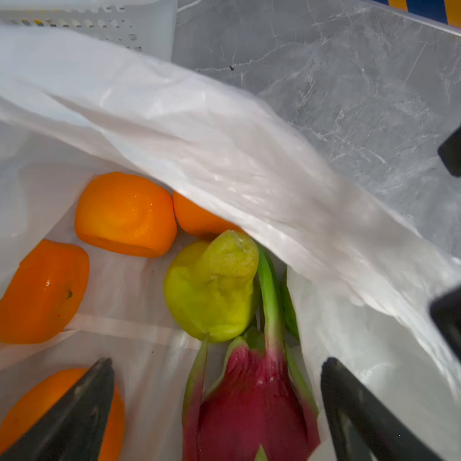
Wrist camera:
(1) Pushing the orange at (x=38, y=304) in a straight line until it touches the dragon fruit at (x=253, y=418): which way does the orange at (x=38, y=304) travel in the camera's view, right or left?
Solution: Right.
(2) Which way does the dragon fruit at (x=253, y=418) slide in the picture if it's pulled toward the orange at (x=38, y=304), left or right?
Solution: Left.
